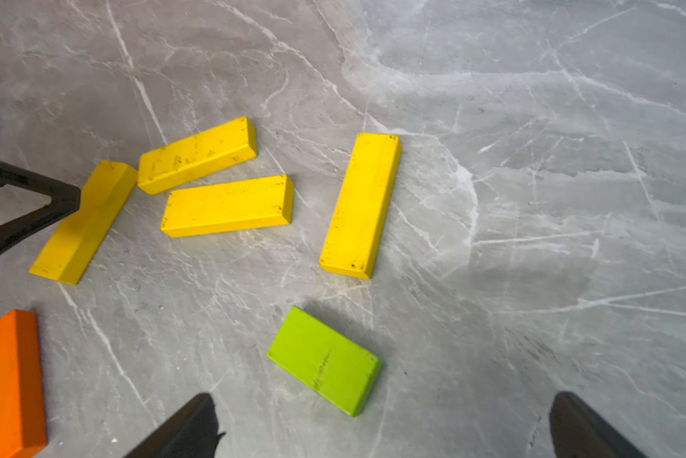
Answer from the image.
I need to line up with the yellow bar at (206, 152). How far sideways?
It comes to 14 centimeters left.
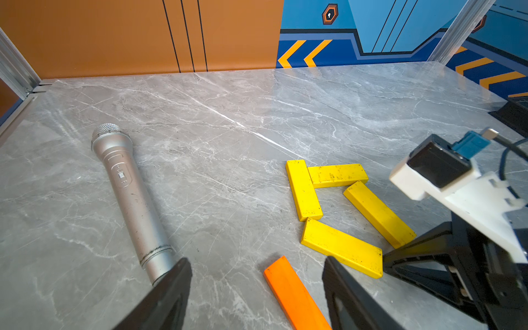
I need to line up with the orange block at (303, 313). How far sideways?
It comes to 4 centimeters right.
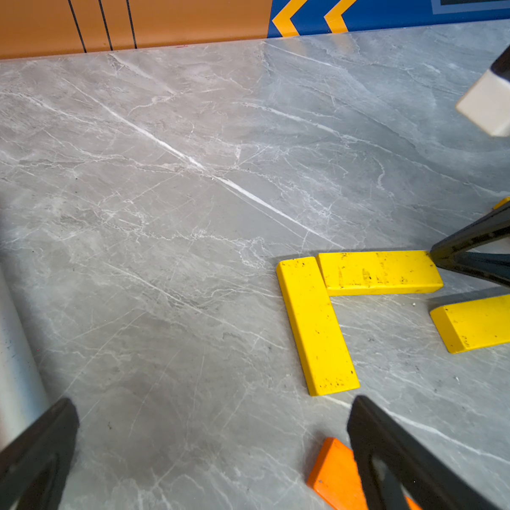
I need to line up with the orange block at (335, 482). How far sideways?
It comes to 7 centimeters right.
